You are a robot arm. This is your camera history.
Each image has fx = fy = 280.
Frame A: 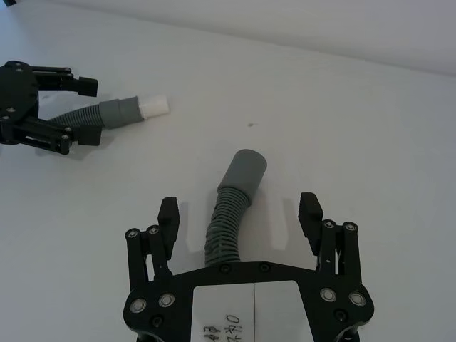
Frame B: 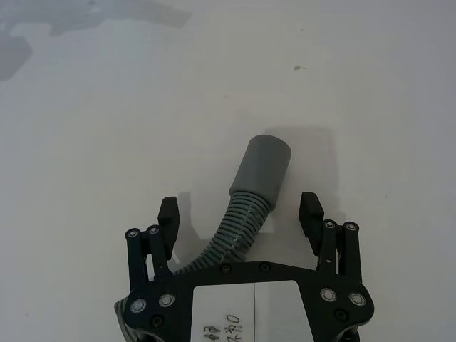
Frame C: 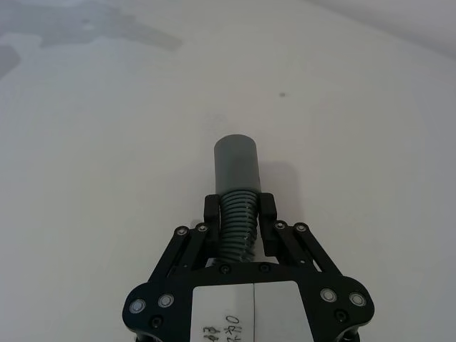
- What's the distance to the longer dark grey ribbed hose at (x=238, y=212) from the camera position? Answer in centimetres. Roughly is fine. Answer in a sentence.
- The camera is separated from the longer dark grey ribbed hose at (x=238, y=212) by 17 cm.
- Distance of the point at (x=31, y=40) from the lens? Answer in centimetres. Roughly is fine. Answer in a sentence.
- The camera is separated from the point at (x=31, y=40) by 31 cm.
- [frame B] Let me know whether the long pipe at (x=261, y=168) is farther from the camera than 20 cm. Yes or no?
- No.
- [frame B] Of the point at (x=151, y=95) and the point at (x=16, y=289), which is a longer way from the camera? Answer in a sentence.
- Looking at the point at (x=151, y=95) and the point at (x=16, y=289), the one further back is the point at (x=151, y=95).
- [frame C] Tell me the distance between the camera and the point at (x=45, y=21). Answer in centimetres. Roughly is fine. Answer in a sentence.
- The point at (x=45, y=21) lies at roughly 33 cm from the camera.
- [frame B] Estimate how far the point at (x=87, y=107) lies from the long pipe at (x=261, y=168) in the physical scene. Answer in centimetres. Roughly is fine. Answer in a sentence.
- The Euclidean distance from the long pipe at (x=261, y=168) to the point at (x=87, y=107) measures 17 cm.
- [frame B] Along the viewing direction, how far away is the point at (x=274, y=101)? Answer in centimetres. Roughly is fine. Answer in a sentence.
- The point at (x=274, y=101) is at a depth of 21 cm.
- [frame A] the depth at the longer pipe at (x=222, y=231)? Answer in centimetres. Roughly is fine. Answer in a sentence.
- The longer pipe at (x=222, y=231) sits 17 cm from the camera.
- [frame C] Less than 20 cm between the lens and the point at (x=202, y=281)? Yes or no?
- Yes.
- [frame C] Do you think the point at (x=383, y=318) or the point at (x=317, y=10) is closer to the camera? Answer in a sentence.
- Measured from the camera, the closer of the point at (x=383, y=318) and the point at (x=317, y=10) is the point at (x=383, y=318).
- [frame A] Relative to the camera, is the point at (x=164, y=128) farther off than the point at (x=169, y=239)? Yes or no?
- Yes.
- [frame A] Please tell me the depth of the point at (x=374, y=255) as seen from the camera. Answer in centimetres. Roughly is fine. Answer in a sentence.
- From where the picture was taken, the point at (x=374, y=255) is about 20 cm away.
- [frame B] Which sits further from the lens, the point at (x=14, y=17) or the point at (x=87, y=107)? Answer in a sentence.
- Measured from the camera, the farther of the point at (x=87, y=107) and the point at (x=14, y=17) is the point at (x=14, y=17).
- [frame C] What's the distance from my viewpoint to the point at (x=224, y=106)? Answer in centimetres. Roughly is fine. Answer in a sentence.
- The point at (x=224, y=106) appears at a camera distance of 24 cm.
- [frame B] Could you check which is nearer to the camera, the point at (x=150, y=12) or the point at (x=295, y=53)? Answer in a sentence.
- Between the point at (x=150, y=12) and the point at (x=295, y=53), the one closer to the camera is the point at (x=295, y=53).
